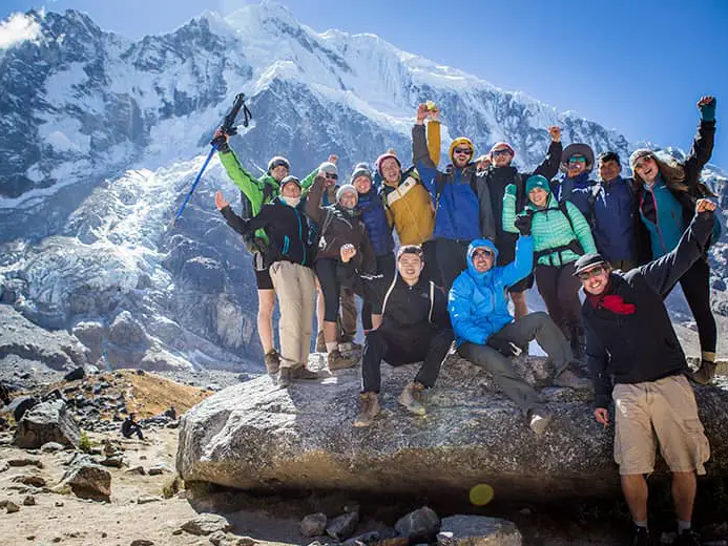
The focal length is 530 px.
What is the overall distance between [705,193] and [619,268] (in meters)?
1.44

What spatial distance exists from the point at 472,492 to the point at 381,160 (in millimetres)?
5204

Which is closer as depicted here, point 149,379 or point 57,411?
point 57,411

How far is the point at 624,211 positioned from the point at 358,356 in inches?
177

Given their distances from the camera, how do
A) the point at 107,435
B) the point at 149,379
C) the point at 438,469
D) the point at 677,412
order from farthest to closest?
the point at 149,379 → the point at 107,435 → the point at 438,469 → the point at 677,412

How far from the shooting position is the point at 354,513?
633cm

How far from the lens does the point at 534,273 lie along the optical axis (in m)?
7.60

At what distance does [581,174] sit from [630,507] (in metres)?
4.73

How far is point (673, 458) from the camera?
5044 mm

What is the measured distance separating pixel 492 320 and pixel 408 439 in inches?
71.2

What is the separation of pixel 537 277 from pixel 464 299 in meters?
1.29

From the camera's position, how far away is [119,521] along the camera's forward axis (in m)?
6.68

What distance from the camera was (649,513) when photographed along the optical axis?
19.3 feet

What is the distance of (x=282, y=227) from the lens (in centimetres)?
833

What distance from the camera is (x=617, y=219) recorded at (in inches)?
283

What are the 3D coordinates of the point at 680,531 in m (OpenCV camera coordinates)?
(3.03, 2.48, 5.07)

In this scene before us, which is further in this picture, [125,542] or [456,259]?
[456,259]

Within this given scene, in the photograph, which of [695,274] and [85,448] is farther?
[85,448]

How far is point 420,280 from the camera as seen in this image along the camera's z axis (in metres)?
7.13

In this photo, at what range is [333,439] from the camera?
6789 millimetres

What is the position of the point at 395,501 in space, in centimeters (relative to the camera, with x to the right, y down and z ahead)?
(41, 297, 692)

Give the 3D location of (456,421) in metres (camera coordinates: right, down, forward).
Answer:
(1.15, 1.85, 6.60)

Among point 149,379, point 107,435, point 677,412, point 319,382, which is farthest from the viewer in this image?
point 149,379
